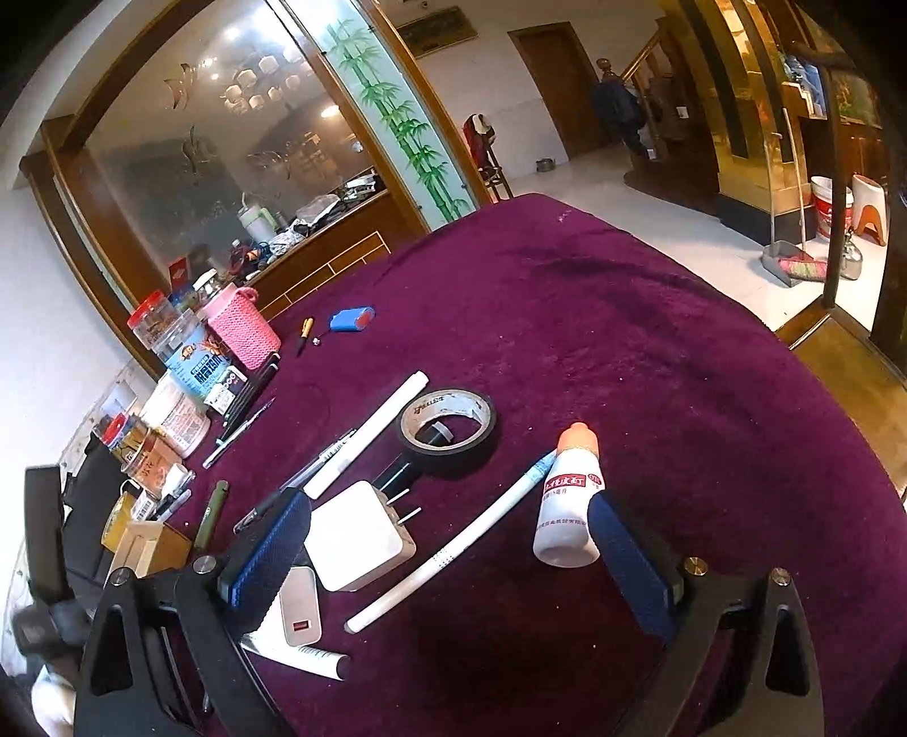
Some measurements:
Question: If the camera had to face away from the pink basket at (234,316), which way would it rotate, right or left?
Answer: right

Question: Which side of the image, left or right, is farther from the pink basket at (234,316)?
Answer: right

